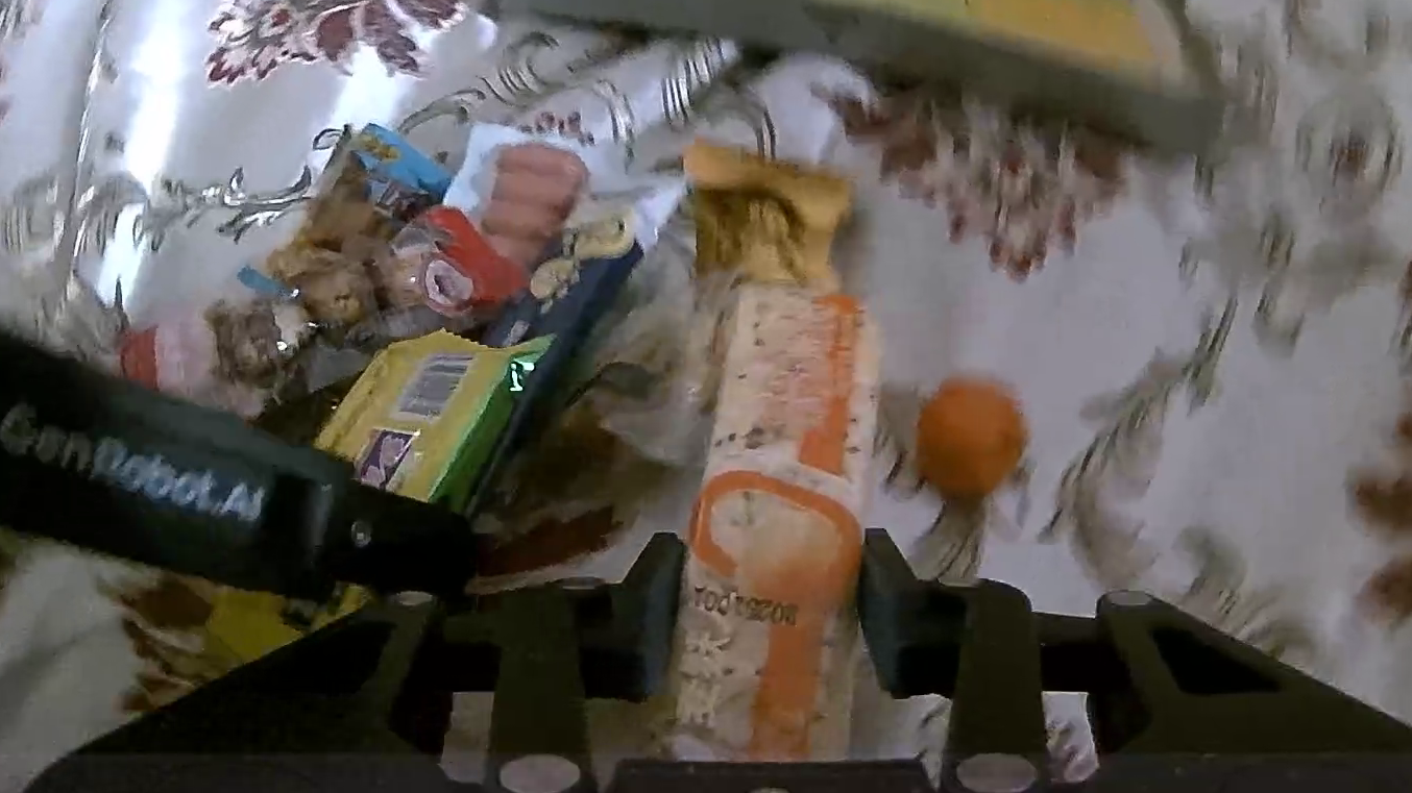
Query: Tell me the distance from the camera to the small orange fruit @ [972, 432]. I need it in millimeters. No need to be exact. Use a full sentence.
Result: From the lens, the small orange fruit @ [972, 432] is about 228 millimetres away.
Query: Could a parallel gripper set to 20 millimetres close around the small orange fruit @ [972, 432]? True or false?
Result: false
